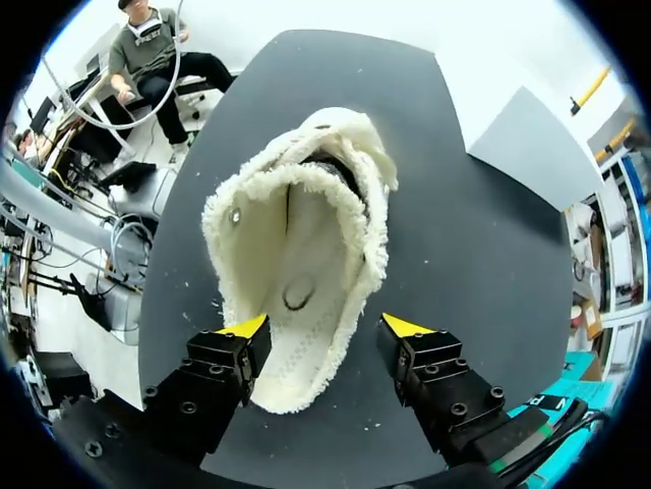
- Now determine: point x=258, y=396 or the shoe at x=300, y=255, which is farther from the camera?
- The shoe at x=300, y=255
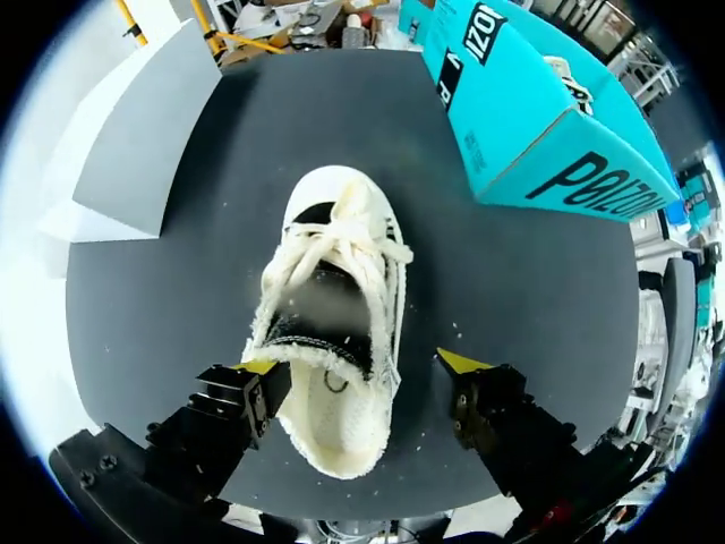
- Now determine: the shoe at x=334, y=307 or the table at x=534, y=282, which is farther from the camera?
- The table
